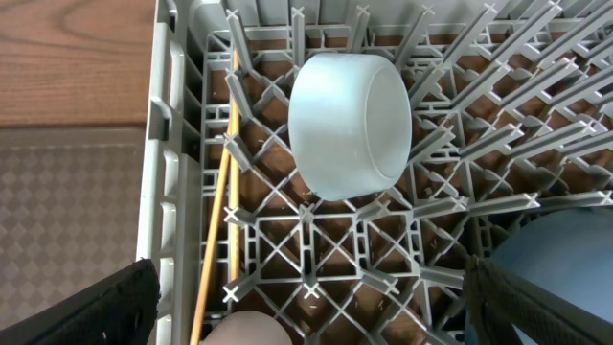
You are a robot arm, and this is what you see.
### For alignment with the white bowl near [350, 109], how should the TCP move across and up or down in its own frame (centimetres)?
right: 2.8, up: 2.5

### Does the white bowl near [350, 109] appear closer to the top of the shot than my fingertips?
yes

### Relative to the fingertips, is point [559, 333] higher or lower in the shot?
lower

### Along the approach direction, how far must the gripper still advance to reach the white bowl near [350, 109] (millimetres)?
122

